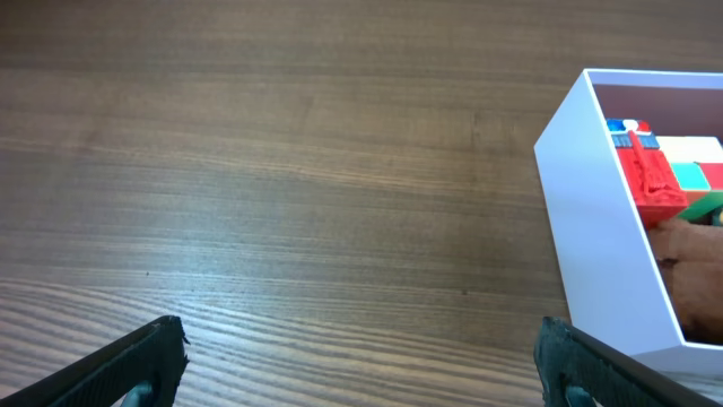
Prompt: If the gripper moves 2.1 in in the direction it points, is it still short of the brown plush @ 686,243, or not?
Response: Yes

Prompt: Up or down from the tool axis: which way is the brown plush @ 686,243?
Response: down

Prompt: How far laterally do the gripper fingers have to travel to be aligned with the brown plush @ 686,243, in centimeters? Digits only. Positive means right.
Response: 20.7

